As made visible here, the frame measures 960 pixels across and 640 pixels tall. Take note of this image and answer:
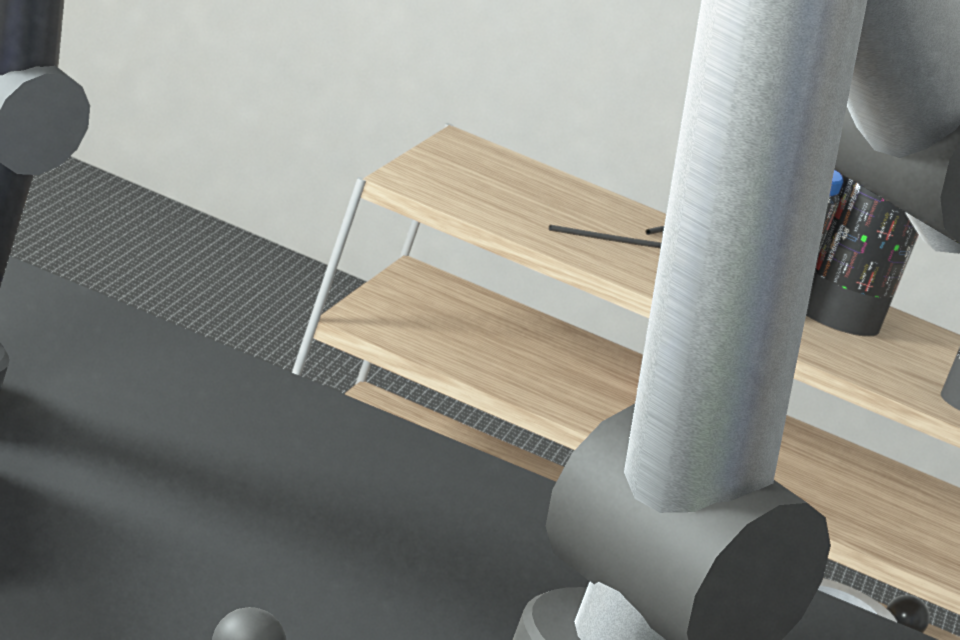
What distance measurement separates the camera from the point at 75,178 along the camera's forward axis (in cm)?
474.3

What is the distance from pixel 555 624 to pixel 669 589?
9.8 cm

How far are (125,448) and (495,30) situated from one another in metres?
2.816

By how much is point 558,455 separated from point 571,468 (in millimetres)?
2630

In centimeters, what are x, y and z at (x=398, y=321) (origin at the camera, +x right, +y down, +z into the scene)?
(-7.6, 0.1, 284.3)

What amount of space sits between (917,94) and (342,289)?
9.926 ft

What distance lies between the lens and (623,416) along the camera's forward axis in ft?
5.603

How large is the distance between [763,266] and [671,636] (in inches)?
8.81

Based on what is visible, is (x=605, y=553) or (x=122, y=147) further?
(x=122, y=147)

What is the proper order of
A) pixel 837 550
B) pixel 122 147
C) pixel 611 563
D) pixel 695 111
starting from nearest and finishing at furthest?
1. pixel 695 111
2. pixel 611 563
3. pixel 837 550
4. pixel 122 147

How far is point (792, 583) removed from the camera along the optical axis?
5.539 feet

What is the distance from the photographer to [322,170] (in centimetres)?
472.5

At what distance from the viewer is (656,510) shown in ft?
5.437

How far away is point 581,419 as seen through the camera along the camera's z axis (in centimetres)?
276.2

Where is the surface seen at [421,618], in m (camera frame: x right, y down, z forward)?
(-0.034, 0.172, 1.752)

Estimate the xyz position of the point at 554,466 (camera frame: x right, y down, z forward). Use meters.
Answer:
(0.074, 0.146, 3.032)

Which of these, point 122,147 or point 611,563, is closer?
point 611,563

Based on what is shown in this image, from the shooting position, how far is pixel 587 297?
4.655 m

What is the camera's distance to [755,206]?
1.554 metres

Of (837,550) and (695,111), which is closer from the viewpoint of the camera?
(695,111)

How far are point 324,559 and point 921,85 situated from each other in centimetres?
44.2

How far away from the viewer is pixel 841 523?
2.735 metres

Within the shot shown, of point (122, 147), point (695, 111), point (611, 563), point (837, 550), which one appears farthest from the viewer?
point (122, 147)
